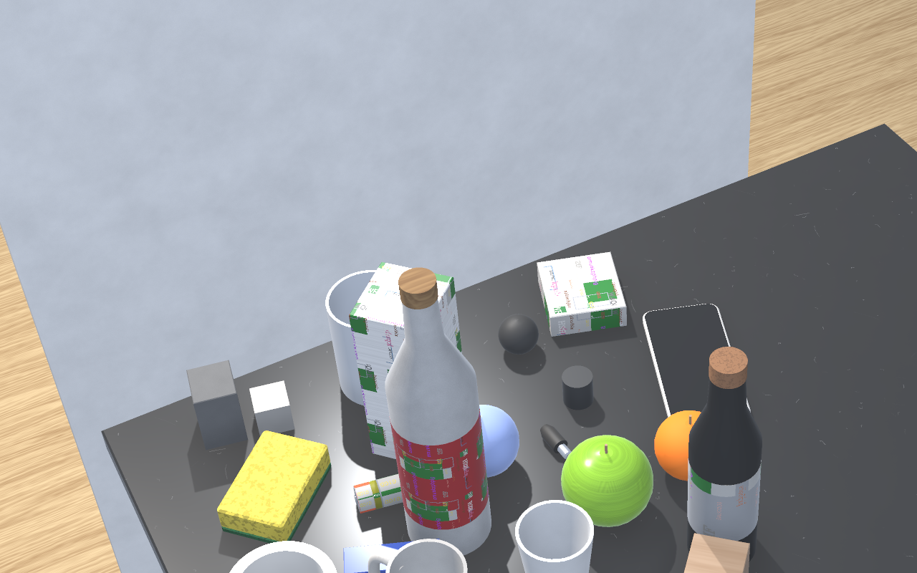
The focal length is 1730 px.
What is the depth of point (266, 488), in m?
1.565
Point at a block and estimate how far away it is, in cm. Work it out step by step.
Pixel: (216, 405)
Edge pixels: (207, 365), (226, 444)
Size in pixels = sqrt((226 - 207)^2 + (444 - 365)^2) = 81 px
True size: about 7.8 cm
Depth = focal length * true size / size in pixels = 1730 * 7.8 / 81 = 166.6 cm
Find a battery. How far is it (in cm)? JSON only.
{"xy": [378, 493], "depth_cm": 155.9}
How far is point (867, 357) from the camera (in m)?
1.665
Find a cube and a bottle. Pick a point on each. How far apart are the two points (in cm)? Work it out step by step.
Cube: pixel (272, 407), depth: about 163.3 cm
Bottle: pixel (436, 425), depth: about 141.1 cm
Difference in the image plane: about 15.8 cm
Depth difference = 163.3 - 141.1 = 22.2 cm
Straight-line distance = sqrt(difference in the image plane^2 + depth difference^2) = sqrt(15.8^2 + 22.2^2) = 27.2 cm
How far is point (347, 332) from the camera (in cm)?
160.6
